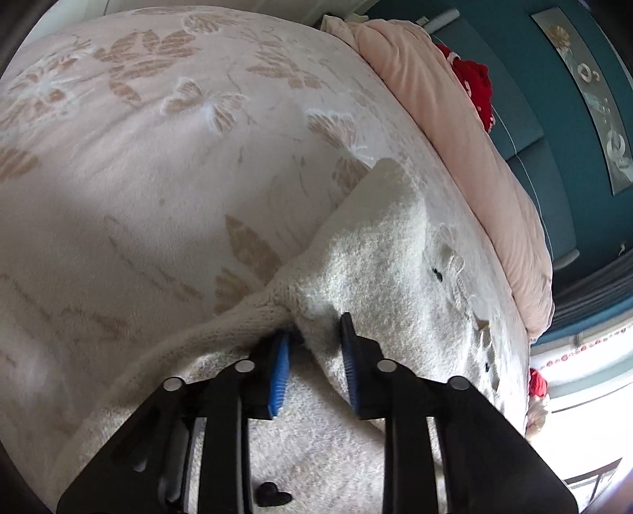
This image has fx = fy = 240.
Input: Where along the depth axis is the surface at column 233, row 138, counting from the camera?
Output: That's 13.9 cm.
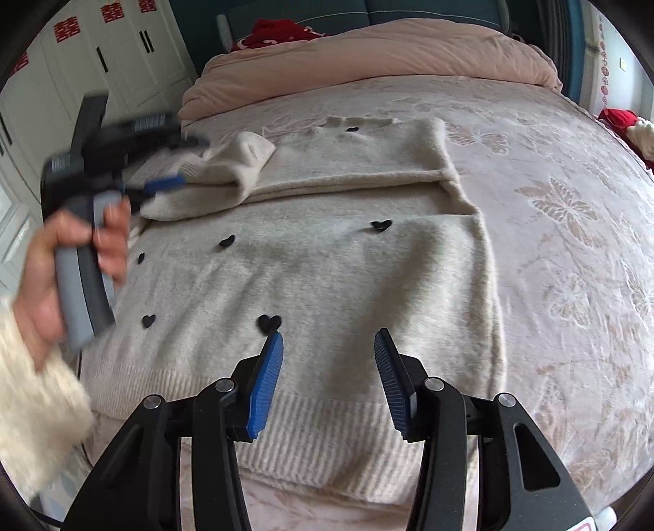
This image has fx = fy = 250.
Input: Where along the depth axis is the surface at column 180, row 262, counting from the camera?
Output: That's 25.5 cm.
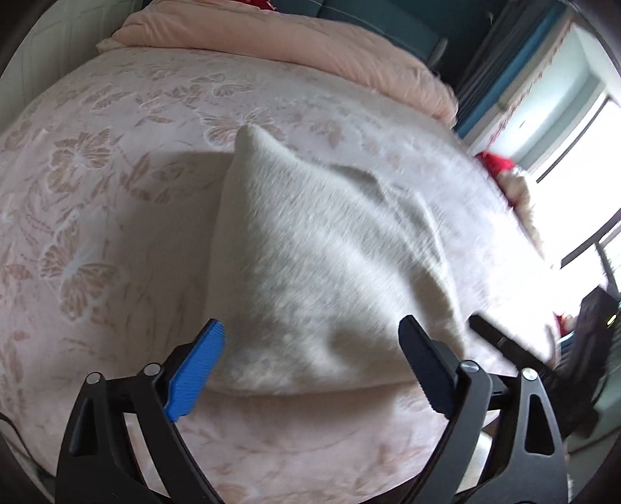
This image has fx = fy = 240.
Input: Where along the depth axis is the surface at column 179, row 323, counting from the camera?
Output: That's 16.2 cm.
